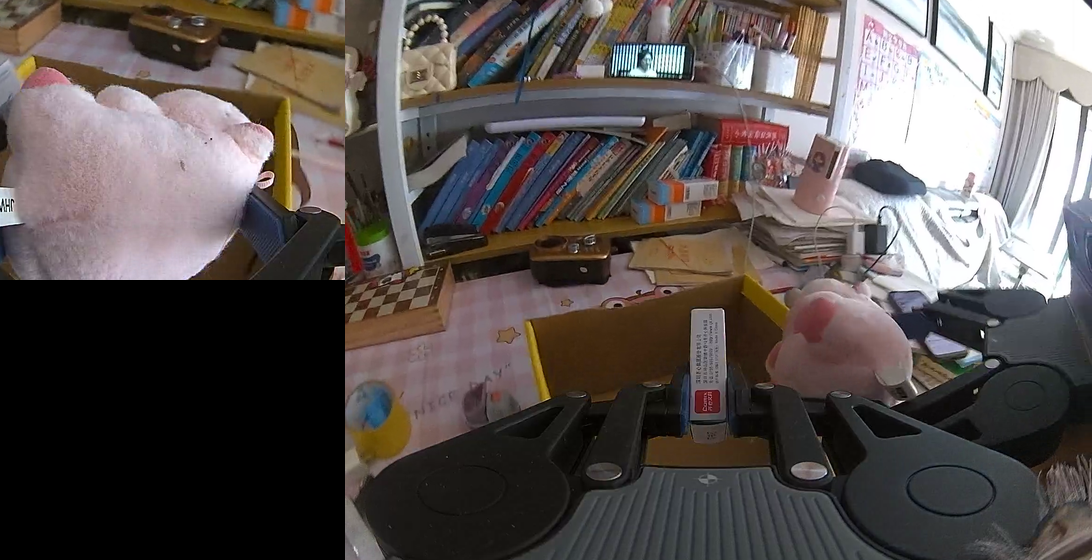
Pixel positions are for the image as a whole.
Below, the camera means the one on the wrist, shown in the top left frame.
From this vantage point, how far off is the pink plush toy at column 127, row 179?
3.9 in
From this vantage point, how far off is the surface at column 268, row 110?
13.1 in
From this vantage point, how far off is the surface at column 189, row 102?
5.1 in
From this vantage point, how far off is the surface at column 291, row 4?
24.8 in
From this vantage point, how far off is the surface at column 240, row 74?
23.2 in
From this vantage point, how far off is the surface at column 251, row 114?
13.3 in
